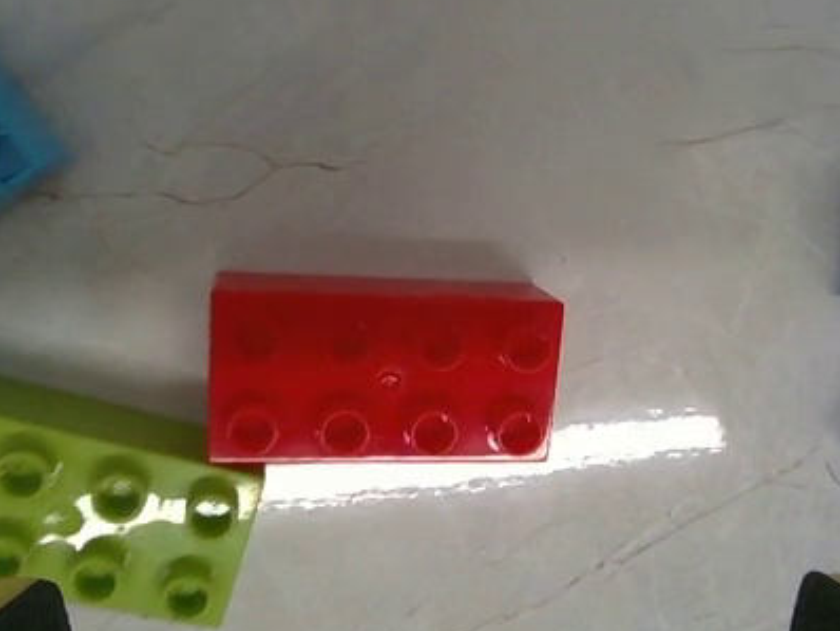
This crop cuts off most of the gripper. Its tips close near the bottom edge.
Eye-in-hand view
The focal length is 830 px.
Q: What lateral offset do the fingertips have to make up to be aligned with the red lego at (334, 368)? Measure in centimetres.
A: 1.6 cm to the left, approximately.
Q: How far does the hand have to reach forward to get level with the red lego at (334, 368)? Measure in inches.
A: Something like 2.3 in.
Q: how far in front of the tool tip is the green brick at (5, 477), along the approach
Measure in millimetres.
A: 45 mm more.
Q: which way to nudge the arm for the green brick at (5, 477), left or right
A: Left.
